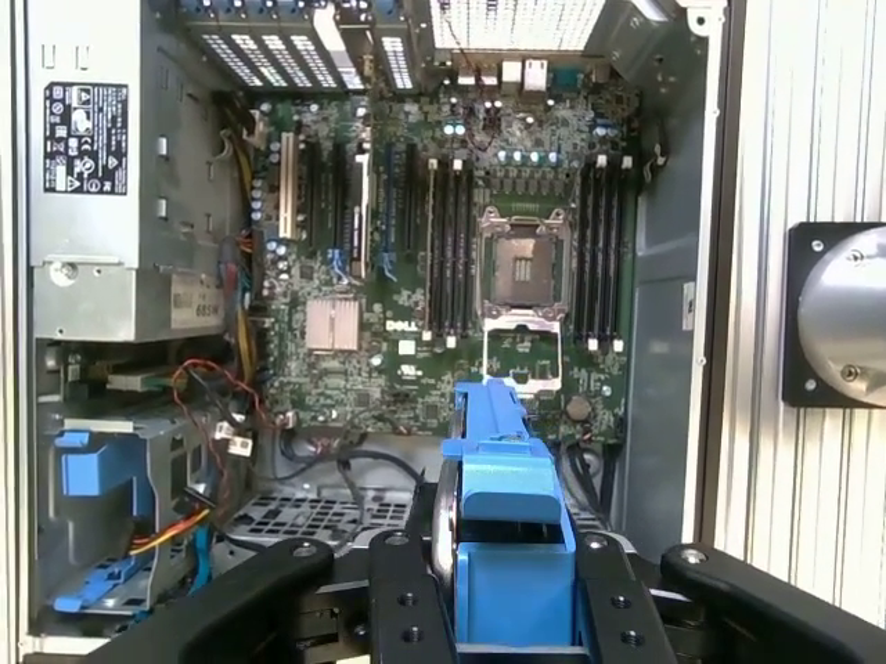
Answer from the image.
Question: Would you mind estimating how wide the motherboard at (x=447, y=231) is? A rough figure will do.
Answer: 32 centimetres

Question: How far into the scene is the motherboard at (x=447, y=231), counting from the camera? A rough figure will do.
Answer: 46 centimetres

